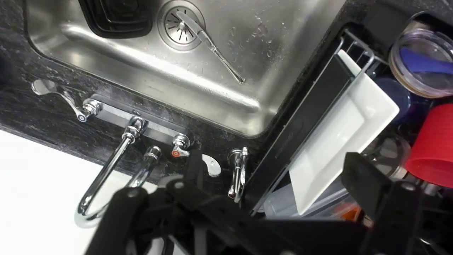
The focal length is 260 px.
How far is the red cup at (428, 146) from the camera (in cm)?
34.3
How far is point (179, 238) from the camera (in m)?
0.113
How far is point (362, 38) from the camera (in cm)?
37.3
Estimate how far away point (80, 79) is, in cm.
57.0
